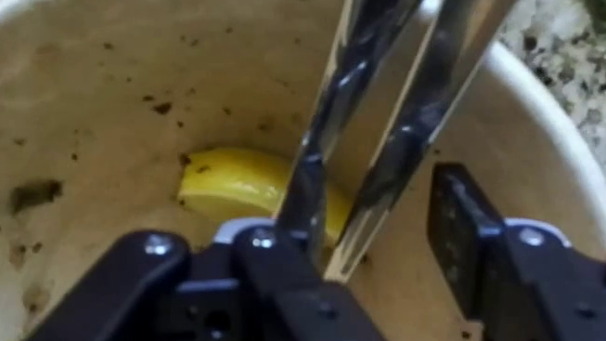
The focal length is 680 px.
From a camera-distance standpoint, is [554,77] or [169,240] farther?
[554,77]

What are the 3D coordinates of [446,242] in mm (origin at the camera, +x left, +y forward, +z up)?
(-35, 170, -17)

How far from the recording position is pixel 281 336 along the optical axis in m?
0.10

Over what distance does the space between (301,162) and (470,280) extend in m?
0.04

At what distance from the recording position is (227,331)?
120 millimetres

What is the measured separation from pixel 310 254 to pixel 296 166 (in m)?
0.03

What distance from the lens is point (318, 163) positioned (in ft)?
0.49

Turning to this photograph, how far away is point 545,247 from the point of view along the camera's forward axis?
127 millimetres

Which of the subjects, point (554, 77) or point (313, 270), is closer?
point (313, 270)

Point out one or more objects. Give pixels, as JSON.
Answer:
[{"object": "lemon wedge", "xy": [236, 175]}]

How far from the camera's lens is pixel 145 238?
12.2 cm

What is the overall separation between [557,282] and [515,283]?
14mm

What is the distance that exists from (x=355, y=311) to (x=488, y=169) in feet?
0.27

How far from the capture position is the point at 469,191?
0.15 meters

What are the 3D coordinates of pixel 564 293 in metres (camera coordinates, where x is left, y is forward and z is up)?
(-0.039, 0.106, -0.018)

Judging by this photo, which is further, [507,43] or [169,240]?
[507,43]

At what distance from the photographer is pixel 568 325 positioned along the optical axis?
0.322 feet

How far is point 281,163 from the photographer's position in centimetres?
19.3
